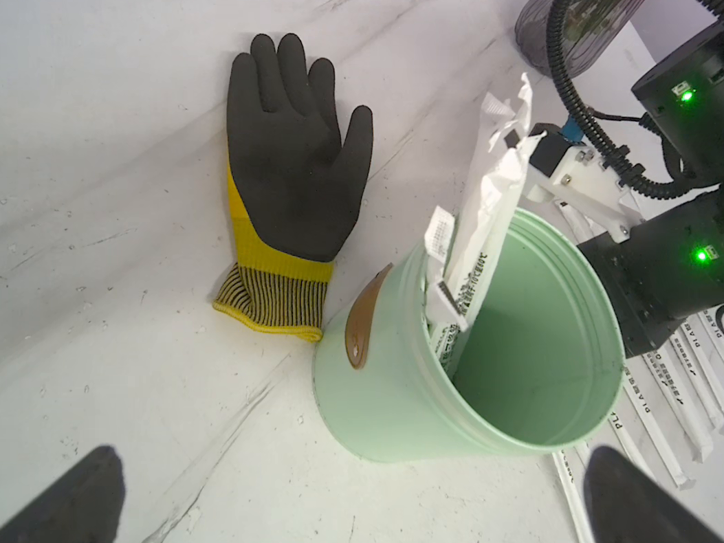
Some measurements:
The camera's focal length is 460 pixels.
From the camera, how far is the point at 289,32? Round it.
41 cm
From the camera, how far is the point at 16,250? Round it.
28 cm
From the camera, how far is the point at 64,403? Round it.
27 cm
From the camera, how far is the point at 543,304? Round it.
25 cm
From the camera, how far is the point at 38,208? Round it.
29 cm
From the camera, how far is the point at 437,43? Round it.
48 cm
